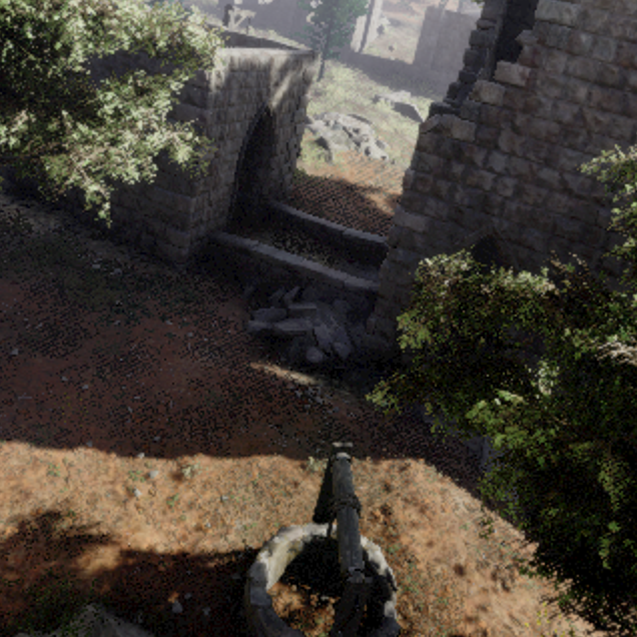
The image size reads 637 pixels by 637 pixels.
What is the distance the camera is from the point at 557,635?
9.88 metres

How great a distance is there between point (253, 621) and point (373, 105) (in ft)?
103

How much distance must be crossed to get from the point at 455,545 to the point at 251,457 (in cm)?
345

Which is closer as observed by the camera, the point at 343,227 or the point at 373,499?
the point at 373,499

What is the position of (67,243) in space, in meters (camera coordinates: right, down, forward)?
(-5.34, -1.71, 14.05)

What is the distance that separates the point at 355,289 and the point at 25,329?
6.91 metres

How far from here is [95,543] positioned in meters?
9.32

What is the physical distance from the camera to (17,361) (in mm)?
11461

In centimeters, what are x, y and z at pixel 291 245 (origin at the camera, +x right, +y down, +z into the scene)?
(-72, -212, 1780)

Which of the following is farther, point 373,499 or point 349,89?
point 349,89

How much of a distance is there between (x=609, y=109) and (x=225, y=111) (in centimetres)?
842

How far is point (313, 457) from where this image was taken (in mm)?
11410

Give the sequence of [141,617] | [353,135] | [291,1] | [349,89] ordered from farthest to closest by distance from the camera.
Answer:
[291,1], [349,89], [353,135], [141,617]

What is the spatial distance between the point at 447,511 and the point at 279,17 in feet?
140

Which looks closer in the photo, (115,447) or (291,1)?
(115,447)

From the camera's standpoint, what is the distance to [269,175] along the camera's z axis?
1811cm

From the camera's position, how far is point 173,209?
14941mm

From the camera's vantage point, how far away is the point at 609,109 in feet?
35.1

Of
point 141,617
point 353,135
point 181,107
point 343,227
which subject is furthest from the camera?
point 353,135

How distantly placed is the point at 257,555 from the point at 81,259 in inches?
325

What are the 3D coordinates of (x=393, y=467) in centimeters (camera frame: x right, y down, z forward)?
(132, 244, 1157)

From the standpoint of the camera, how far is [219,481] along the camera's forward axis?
10657 millimetres

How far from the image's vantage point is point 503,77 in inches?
437
